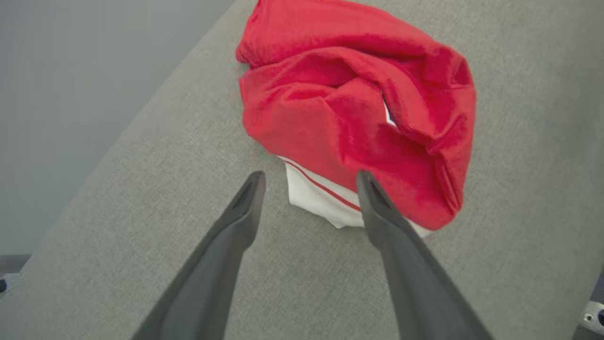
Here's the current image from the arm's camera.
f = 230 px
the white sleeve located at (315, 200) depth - 18.9 centimeters
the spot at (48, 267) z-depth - 24.1 centimeters
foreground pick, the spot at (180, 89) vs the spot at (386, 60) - The spot at (386, 60)
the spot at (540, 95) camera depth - 20.9 centimeters
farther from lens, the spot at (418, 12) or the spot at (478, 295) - The spot at (418, 12)
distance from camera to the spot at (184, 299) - 5.4 centimeters
